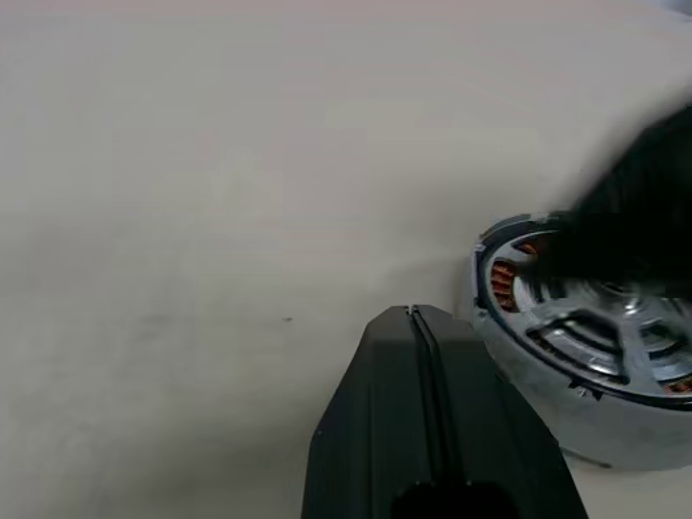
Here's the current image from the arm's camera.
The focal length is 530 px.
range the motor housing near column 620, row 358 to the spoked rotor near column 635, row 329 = 1.3 cm
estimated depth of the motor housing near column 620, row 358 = 13.3 cm
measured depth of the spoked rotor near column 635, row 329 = 14.0 cm
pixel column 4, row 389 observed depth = 14.5 cm
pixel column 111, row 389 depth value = 14.8 cm
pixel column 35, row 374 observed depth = 15.0 cm
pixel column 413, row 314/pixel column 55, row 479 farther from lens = pixel column 55, row 479
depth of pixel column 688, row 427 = 12.2 cm
